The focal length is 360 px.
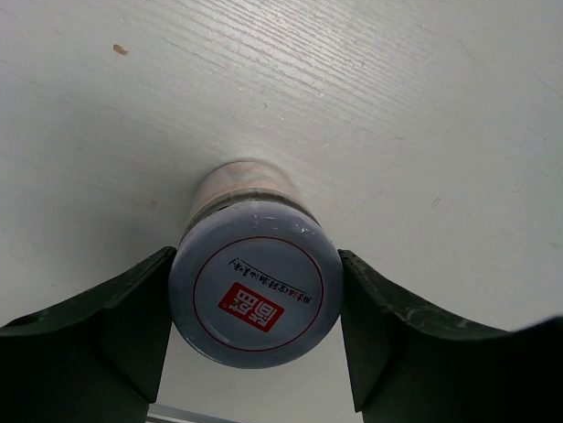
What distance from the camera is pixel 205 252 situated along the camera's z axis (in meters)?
0.113

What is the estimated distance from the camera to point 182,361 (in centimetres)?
23.7

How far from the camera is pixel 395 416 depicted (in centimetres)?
8.0

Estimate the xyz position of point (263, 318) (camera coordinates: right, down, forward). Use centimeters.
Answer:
(-0.6, 3.7, 12.4)

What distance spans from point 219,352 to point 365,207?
0.132 meters

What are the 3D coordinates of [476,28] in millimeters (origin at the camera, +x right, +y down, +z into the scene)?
(107, -100, 200)

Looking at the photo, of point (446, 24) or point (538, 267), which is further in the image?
point (538, 267)

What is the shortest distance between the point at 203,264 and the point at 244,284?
15 mm

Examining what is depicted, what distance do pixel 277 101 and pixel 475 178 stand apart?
13.5 centimetres

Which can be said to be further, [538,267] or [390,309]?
[538,267]

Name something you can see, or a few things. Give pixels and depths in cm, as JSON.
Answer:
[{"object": "small jar", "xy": [255, 300], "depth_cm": 12.1}]

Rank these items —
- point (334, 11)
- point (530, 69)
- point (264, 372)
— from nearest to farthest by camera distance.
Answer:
point (334, 11)
point (530, 69)
point (264, 372)

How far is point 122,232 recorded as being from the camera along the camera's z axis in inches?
8.00

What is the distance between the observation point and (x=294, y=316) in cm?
12.5

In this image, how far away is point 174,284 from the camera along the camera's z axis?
0.117 metres

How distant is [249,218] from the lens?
113mm

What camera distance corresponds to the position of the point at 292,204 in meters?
0.133

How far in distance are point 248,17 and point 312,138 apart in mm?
70
